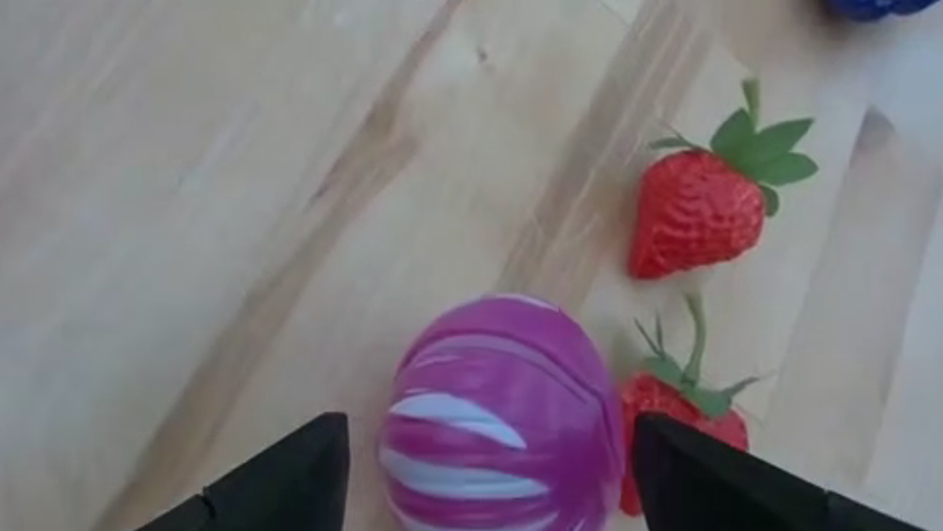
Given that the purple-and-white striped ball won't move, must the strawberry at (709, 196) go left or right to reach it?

left

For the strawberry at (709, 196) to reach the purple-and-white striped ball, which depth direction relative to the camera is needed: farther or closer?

closer

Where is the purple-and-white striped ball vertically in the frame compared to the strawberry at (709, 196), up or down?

down

